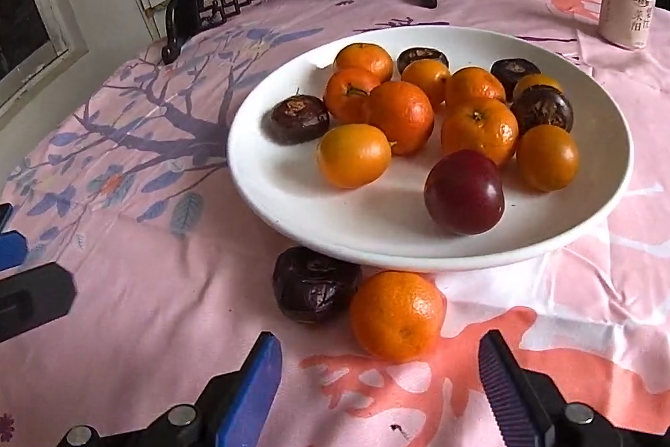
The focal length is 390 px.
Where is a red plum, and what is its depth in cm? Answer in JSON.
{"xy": [464, 201], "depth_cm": 17.0}
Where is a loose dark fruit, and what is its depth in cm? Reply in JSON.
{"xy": [316, 284], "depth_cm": 16.8}
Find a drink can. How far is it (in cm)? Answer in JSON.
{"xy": [628, 10], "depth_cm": 31.1}
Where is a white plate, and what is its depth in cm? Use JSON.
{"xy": [275, 188], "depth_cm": 21.7}
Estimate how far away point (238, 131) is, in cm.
22.7
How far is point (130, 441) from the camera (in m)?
0.07
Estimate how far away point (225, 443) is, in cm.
7.1
